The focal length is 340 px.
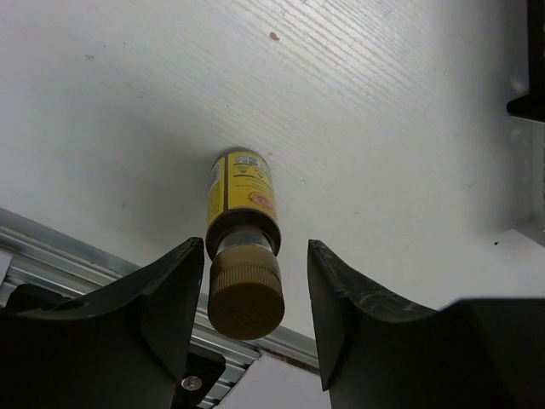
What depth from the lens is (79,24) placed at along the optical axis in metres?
0.206

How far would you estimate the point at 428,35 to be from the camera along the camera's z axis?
226mm

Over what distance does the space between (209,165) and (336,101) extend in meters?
0.103

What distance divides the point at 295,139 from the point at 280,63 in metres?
0.053

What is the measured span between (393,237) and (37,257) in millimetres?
300

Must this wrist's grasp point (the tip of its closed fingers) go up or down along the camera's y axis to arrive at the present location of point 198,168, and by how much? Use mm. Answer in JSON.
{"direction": "up", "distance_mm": 46}

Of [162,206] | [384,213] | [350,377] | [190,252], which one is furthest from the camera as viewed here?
[384,213]

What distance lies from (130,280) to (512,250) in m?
0.344

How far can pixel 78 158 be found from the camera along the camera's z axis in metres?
0.239

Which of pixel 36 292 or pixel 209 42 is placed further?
pixel 36 292

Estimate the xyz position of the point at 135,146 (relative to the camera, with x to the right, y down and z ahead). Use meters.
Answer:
(-0.094, -0.044, 0.240)

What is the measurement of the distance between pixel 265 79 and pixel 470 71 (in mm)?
149

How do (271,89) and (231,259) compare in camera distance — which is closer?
(231,259)

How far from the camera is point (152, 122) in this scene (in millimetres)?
234

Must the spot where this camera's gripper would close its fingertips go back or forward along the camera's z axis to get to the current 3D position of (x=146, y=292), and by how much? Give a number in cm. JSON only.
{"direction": "back", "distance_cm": 6.5}

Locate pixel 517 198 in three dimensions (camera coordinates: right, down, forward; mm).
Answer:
(217, -8, 286)

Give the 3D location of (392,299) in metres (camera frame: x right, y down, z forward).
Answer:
(0.031, 0.022, 0.081)

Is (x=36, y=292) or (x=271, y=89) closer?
(x=271, y=89)

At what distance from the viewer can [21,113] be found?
0.224m

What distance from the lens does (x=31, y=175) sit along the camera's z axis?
24.1 centimetres

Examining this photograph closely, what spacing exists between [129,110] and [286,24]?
121 millimetres

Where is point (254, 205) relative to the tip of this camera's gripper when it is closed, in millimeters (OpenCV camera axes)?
(0, -18, 16)

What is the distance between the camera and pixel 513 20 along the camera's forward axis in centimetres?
22.7

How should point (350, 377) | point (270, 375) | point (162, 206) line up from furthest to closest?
point (270, 375) > point (162, 206) > point (350, 377)

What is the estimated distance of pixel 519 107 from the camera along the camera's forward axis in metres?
0.246

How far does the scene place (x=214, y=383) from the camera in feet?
1.106

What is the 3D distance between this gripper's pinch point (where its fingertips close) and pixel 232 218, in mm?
19
